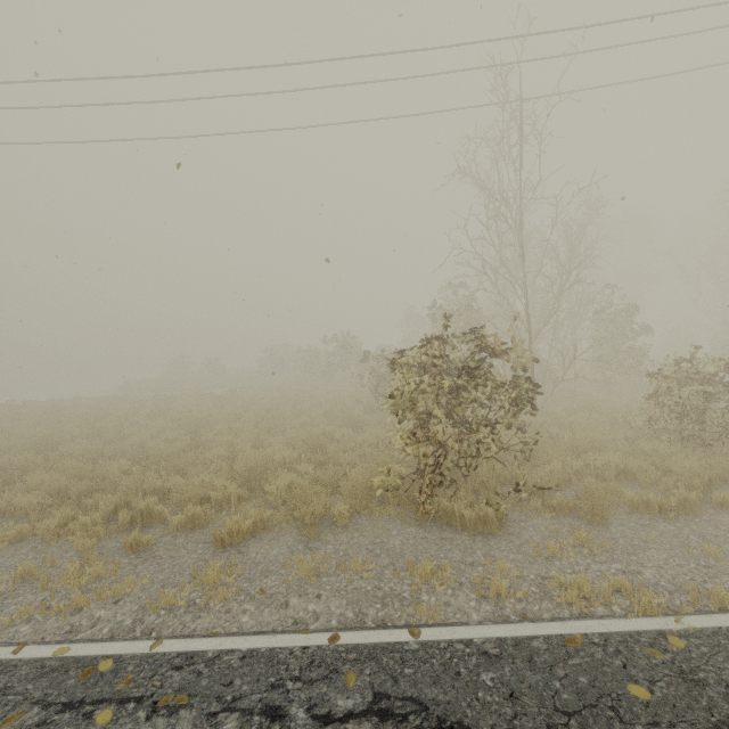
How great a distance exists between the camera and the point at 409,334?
31328mm

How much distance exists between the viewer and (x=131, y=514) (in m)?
6.42

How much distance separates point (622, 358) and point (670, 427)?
8687mm

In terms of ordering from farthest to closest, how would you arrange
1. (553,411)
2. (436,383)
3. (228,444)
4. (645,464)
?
1. (553,411)
2. (228,444)
3. (645,464)
4. (436,383)

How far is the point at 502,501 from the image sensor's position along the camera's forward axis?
6.23 meters

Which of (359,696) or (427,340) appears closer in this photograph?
(359,696)

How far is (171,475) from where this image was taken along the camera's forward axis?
8.27 m

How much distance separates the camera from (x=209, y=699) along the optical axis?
295 centimetres

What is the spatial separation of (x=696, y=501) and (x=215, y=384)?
97.0ft

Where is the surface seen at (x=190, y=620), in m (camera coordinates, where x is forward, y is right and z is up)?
(4.04, -1.93, -2.84)

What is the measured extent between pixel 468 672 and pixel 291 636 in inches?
66.4

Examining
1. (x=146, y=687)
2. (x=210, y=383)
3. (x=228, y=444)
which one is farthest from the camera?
(x=210, y=383)

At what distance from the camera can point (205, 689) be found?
304 cm

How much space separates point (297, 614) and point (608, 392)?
50.8 ft

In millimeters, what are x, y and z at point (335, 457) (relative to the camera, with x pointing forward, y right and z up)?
(8898, -709, -2266)

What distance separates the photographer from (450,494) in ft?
21.1

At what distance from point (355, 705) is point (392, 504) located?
3.70 metres

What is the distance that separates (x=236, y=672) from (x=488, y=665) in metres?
2.19

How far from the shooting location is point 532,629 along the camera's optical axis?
138 inches

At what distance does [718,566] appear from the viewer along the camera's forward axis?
4.45 m

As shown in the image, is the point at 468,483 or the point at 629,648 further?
the point at 468,483

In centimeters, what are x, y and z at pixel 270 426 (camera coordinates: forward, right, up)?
(1299, -335, -221)
